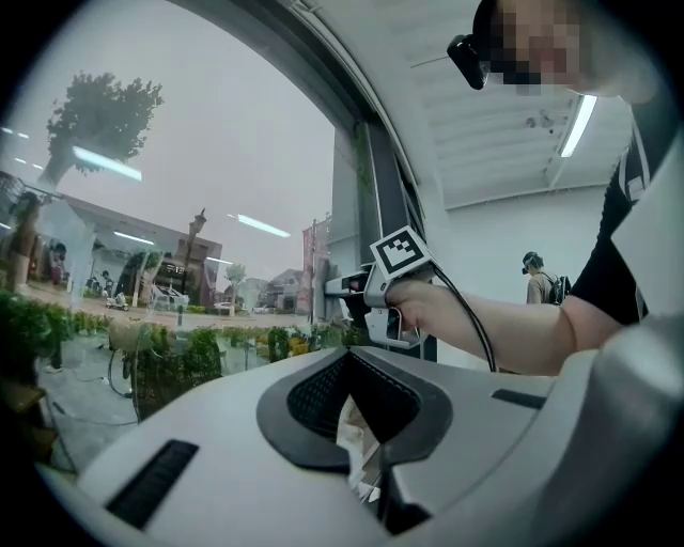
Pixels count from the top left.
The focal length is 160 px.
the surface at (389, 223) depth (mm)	685
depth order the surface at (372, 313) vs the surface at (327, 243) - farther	surface at (327, 243)
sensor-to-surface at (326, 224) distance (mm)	626
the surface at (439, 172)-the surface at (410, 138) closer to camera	surface at (410, 138)
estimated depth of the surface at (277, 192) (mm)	460
